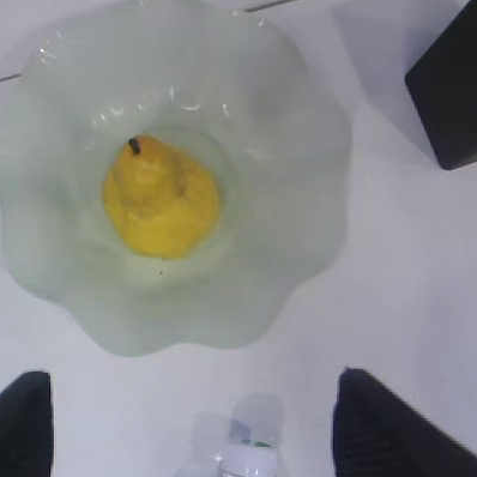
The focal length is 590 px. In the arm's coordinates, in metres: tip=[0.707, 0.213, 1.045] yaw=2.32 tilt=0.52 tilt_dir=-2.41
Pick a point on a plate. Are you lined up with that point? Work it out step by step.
Plate: pixel (278, 229)
Where the gripper would land: (180, 368)
Offset right in the picture ≈ 0.062 m
Offset up in the picture ≈ 0.089 m
Picture right, in the arm's axes = (cos(yaw), sin(yaw)) = (cos(2.32), sin(2.32)) = (-0.681, 0.732)
Picture up, in the arm's axes = (-sin(yaw), cos(yaw)) = (-0.732, -0.681)
Move = offset right × picture right + offset up × picture up = 0.062 × (-0.681, 0.732) + 0.089 × (-0.732, -0.681) = (-0.107, -0.015) m
Goal = tip + move = (0.707, 0.213) + (-0.107, -0.015) = (0.600, 0.198) m
Length of the move = √((-0.107)² + (-0.015)²) = 0.108 m
Lined up (within 0.02 m)? 0.108 ≥ 0.02, so no
